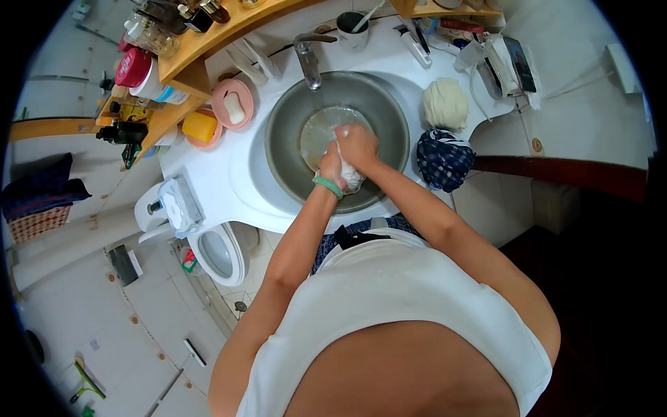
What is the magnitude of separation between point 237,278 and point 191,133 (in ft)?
3.109

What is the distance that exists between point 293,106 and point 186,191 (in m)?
0.416

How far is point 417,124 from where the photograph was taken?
1.866ft

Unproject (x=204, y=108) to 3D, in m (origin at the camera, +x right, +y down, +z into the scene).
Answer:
(-0.372, -0.288, 0.498)

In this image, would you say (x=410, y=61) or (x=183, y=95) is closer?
(x=183, y=95)

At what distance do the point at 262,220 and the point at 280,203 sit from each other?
8.3 centimetres

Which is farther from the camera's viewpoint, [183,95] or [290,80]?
[290,80]

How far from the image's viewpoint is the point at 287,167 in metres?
0.586

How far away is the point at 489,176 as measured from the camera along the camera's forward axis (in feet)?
4.273

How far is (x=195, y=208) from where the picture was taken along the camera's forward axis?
1.878 feet

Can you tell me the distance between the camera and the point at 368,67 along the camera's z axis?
46.6 centimetres

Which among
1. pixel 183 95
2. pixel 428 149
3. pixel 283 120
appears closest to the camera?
pixel 183 95

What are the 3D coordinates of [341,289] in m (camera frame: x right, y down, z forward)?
(0.010, 0.092, 0.237)

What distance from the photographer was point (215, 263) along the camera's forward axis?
1.228 metres

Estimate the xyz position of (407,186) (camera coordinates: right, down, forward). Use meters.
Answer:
(0.141, -0.042, 0.396)

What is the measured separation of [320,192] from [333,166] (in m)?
0.059

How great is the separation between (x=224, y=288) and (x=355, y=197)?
5.565 ft

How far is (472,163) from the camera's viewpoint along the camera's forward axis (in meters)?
0.449

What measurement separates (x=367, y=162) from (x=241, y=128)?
1.196ft

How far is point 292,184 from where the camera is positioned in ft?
1.930

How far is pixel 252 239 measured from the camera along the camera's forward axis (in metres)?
1.427

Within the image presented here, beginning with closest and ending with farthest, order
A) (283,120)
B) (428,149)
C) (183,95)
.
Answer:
(183,95), (428,149), (283,120)
